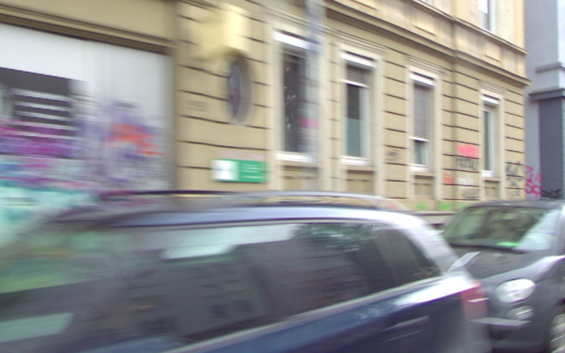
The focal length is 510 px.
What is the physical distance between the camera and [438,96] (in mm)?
11341

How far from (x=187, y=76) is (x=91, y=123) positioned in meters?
1.39

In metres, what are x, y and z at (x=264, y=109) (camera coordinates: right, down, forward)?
(-0.27, -0.94, 7.65)

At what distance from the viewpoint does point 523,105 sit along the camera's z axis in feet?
46.6

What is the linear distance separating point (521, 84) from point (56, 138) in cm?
1248

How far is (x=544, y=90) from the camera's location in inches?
649

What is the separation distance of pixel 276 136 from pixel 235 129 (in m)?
0.83

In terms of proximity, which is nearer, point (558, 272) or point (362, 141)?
point (558, 272)

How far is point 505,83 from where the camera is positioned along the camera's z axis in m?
13.5

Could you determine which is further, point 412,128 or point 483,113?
point 483,113

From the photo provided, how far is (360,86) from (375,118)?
679mm

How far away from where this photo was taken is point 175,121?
6649 millimetres

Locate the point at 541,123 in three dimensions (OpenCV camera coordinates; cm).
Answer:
(817, -160, 1673)

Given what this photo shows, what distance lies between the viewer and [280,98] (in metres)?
7.89

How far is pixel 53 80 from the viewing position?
18.7 feet

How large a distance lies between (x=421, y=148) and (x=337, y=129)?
338cm

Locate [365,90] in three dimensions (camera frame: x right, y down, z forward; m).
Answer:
(1.57, -1.56, 9.88)

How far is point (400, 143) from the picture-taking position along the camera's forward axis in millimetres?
10223

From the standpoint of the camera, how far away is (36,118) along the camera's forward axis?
18.2 feet

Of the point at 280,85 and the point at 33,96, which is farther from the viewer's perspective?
the point at 280,85

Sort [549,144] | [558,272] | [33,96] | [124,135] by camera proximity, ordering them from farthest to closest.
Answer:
[549,144], [124,135], [33,96], [558,272]

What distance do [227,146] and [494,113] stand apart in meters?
8.98

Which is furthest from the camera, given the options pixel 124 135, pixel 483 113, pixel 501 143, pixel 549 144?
pixel 549 144
